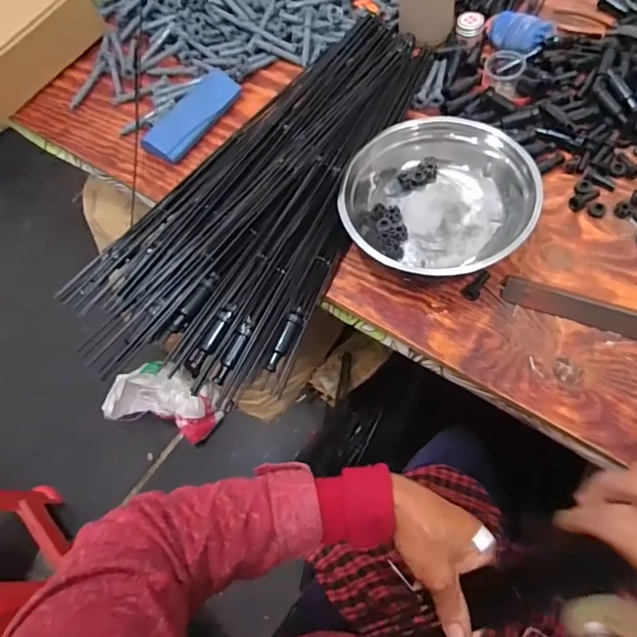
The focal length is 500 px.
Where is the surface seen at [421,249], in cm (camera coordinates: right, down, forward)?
(12.4, -8.3, 59.4)

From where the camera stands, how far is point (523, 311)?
1.777 ft

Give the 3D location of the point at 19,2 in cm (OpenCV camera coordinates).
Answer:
(-46.8, -49.7, 79.3)

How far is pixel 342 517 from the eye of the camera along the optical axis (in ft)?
1.308

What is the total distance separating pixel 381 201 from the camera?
2.095 ft

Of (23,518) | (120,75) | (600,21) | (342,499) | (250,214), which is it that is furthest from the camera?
(23,518)

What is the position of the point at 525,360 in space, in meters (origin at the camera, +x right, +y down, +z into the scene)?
(0.217, 0.044, 0.517)

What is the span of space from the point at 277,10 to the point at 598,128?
52.1 centimetres

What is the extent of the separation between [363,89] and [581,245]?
13.29 inches

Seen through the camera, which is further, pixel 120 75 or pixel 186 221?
pixel 120 75

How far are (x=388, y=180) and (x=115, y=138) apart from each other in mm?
428

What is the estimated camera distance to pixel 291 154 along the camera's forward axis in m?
0.606

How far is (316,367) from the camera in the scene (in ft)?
4.116

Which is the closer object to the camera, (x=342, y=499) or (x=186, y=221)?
(x=342, y=499)

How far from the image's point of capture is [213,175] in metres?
0.632

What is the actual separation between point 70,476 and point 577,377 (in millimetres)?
1574

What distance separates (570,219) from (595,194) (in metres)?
0.044

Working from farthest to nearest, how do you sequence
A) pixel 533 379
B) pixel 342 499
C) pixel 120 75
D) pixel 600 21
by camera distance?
1. pixel 120 75
2. pixel 600 21
3. pixel 533 379
4. pixel 342 499

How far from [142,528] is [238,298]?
0.257 meters

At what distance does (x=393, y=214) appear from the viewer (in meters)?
0.612

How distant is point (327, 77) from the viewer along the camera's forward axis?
2.195 feet

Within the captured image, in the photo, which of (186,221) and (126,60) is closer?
(186,221)

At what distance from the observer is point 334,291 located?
1.931 feet
